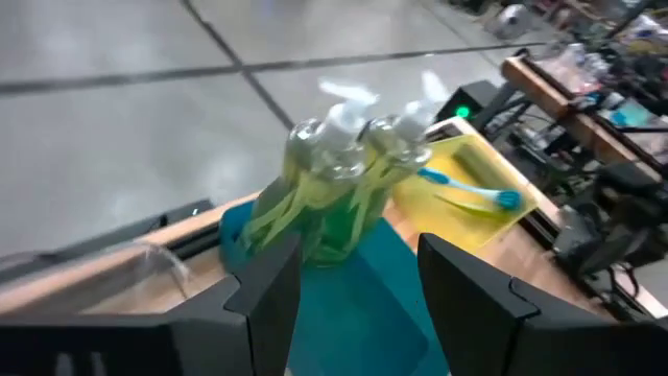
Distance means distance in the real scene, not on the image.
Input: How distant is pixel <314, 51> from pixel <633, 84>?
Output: approximately 1.93 metres
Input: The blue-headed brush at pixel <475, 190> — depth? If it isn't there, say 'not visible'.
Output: approximately 0.61 metres
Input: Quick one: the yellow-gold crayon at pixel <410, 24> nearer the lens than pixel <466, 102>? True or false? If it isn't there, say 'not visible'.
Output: not visible
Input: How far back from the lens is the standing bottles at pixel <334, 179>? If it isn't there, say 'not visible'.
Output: approximately 0.25 metres
